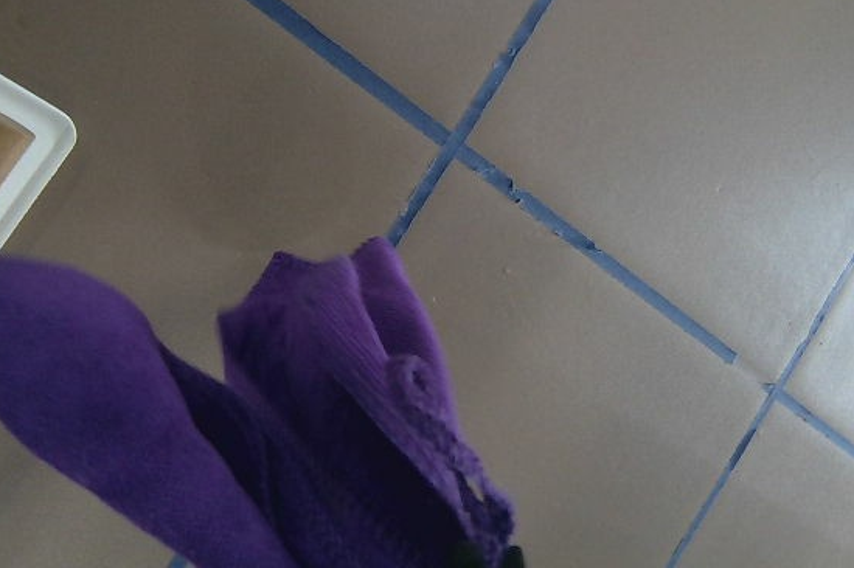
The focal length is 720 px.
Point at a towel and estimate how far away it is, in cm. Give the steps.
Position in the image: (328, 458)
Opposite edges: (6, 423), (454, 401)
Apparent size = √((454 - 6)² + (423 - 401)²) = 449 px
Actual size ≈ 11.5 cm
Depth = focal length × actual size / apparent size = 720 × 11.5 / 449 = 18.4 cm
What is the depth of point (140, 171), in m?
0.326
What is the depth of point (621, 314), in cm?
49.8
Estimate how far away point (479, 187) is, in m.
0.416
